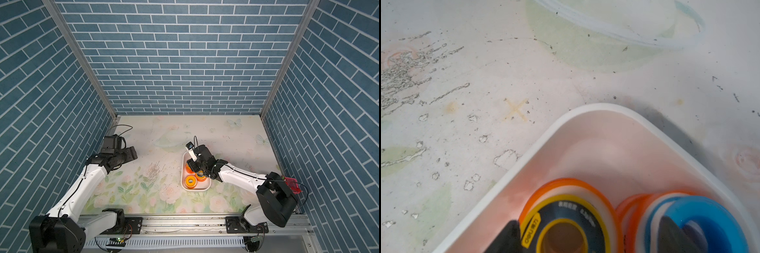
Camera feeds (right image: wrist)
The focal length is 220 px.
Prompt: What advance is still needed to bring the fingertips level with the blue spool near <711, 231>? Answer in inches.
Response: Around 1 in forward.

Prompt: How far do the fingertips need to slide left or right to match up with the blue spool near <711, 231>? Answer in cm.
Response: Something like 8 cm to the right.

